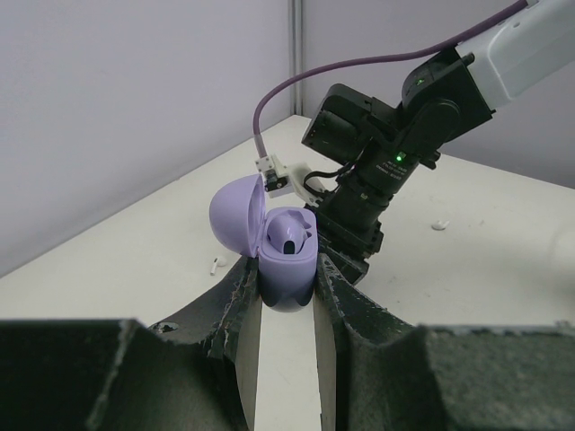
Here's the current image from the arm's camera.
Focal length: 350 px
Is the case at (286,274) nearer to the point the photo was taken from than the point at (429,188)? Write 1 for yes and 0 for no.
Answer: 1
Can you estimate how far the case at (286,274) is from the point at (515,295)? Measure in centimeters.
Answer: 46.8 centimeters.
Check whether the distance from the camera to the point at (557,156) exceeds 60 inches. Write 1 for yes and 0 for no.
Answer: 0
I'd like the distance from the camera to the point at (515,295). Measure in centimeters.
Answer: 46.3 centimeters.
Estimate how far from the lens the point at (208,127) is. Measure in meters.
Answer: 0.763 meters.
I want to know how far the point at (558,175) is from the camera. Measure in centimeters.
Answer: 69.3 centimeters.
